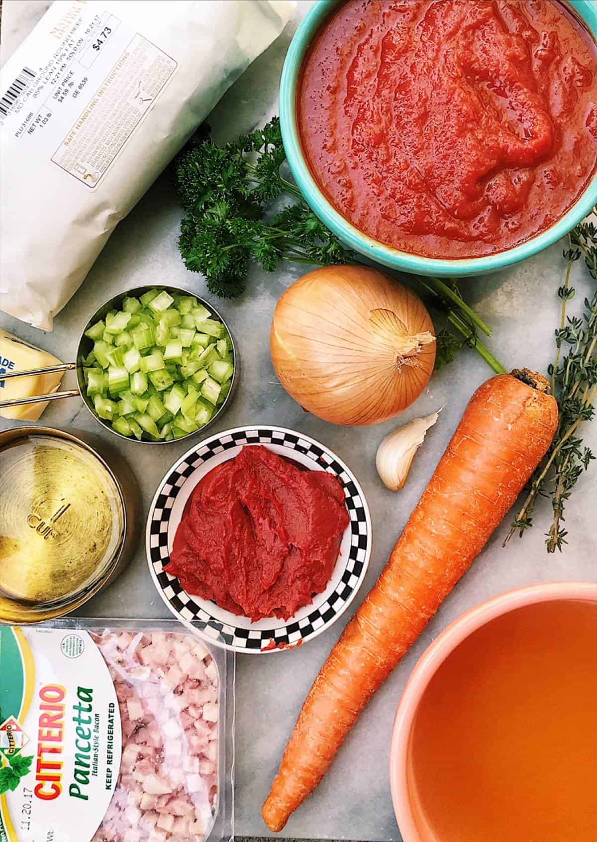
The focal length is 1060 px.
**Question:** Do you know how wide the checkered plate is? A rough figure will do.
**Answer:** 0.10m

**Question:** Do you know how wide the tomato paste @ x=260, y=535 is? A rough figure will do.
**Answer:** 0.08m

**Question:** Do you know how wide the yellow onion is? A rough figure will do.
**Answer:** 0.07m

